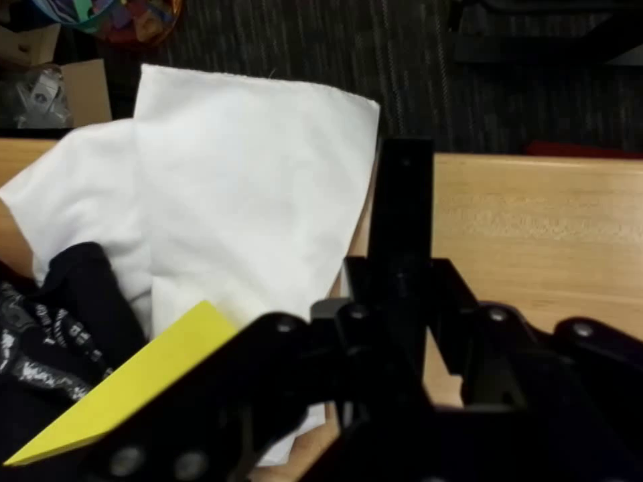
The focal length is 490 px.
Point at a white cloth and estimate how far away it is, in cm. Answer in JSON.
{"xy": [220, 161], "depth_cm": 35.3}
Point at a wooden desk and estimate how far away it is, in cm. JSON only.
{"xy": [595, 228], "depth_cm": 31.3}
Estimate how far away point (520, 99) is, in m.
1.196
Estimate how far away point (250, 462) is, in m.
0.102
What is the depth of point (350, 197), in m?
0.338
